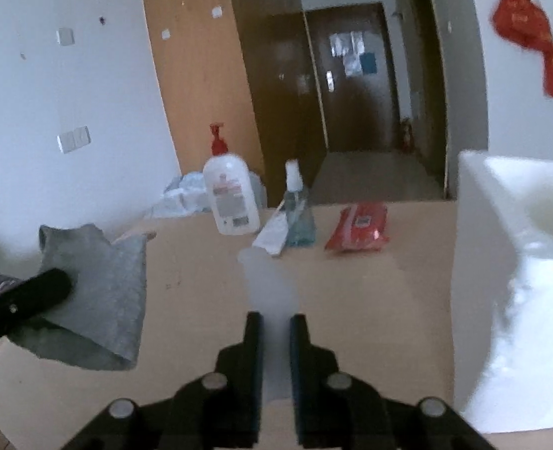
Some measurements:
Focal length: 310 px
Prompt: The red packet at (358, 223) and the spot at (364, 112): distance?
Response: Straight line: 372.9cm.

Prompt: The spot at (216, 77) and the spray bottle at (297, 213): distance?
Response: Straight line: 146.6cm.

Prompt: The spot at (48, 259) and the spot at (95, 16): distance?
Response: Straight line: 170.5cm.

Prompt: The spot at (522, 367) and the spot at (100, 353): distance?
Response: Straight line: 23.5cm.

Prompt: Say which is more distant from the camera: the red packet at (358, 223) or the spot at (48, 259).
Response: The red packet at (358, 223) is further.

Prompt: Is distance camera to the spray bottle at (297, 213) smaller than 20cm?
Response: no

